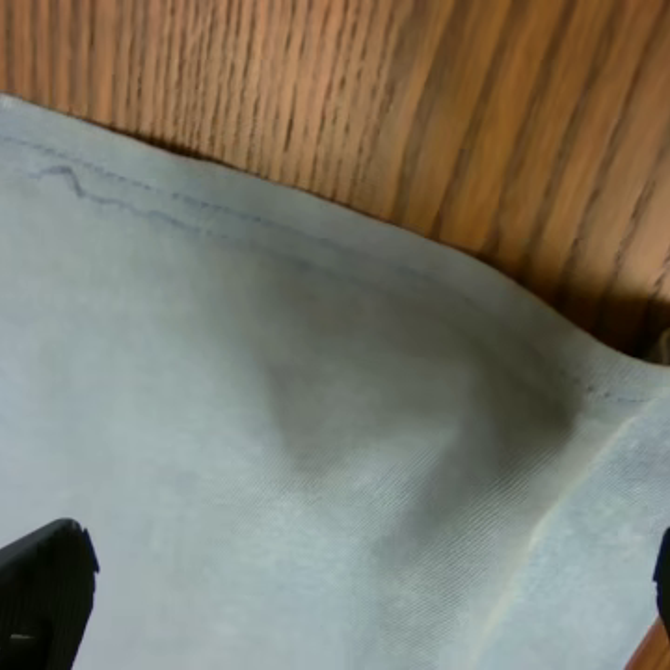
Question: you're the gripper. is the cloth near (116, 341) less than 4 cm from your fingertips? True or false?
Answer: False.

